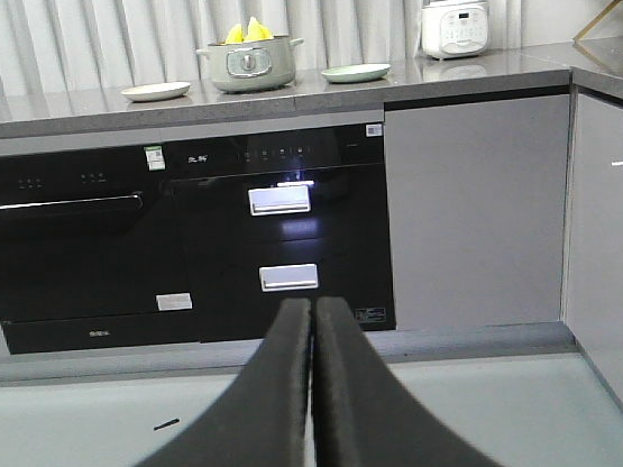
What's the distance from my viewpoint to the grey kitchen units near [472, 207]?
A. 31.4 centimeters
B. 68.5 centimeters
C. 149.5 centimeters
C
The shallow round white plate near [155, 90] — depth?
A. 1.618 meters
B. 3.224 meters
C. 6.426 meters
A
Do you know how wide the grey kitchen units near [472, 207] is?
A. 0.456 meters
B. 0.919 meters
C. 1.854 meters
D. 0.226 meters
A
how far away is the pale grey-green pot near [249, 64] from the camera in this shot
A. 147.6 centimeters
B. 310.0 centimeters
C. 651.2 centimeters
A
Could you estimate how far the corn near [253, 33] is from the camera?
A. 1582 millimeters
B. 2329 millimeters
A
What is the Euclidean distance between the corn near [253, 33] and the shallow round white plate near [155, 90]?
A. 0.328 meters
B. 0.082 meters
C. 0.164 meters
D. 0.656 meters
A
